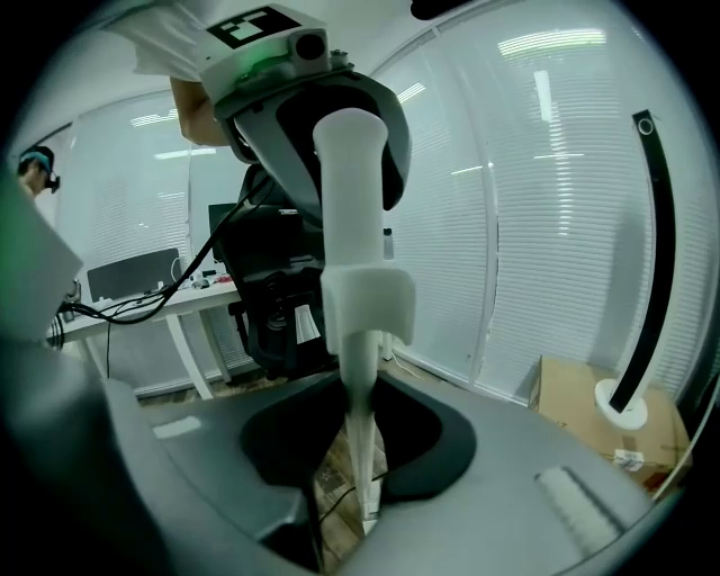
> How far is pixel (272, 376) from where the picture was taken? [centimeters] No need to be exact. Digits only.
107
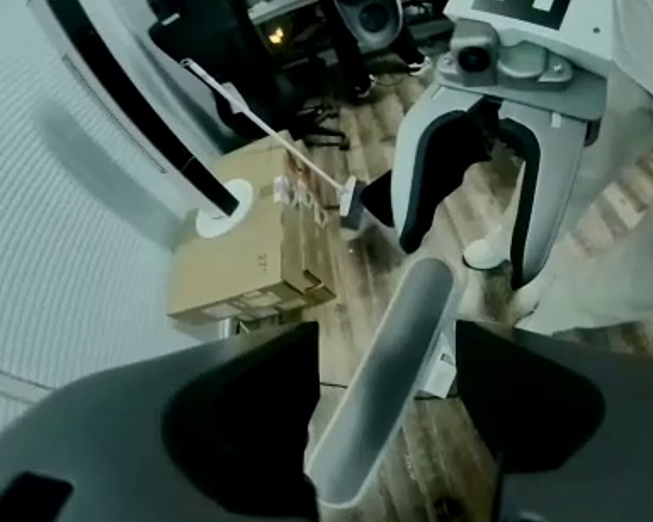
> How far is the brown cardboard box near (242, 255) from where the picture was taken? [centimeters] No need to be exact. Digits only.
81
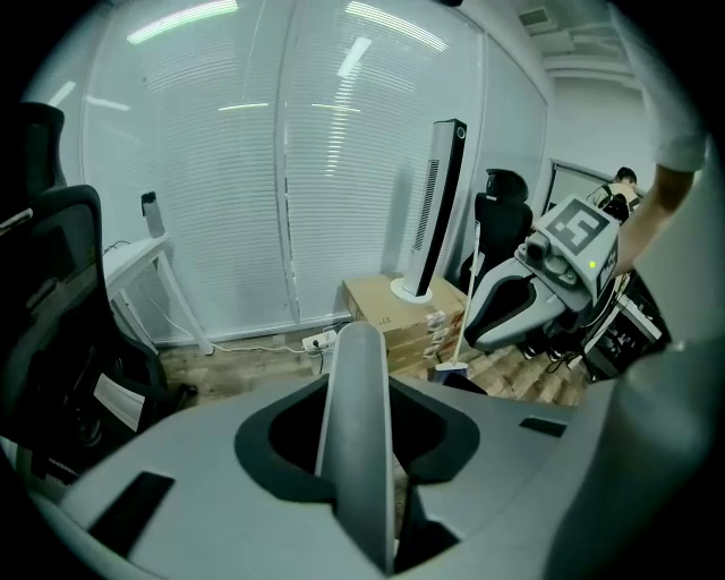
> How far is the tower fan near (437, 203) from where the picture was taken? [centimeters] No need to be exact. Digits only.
62
